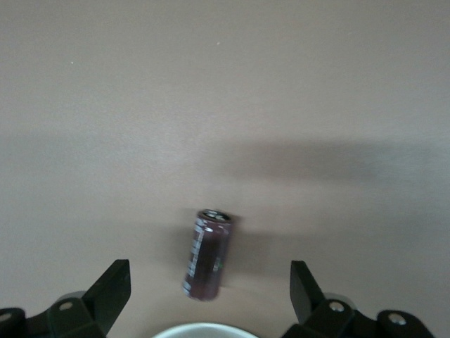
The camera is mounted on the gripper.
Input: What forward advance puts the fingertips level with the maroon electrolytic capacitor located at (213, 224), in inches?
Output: 1.4 inches
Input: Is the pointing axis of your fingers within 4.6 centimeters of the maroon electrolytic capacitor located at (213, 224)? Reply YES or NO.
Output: YES
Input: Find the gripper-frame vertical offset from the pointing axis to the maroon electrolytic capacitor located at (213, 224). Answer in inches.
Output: 0.8 inches up
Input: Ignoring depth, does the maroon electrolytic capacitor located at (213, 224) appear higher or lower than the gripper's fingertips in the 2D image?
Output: higher
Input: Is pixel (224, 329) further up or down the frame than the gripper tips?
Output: down
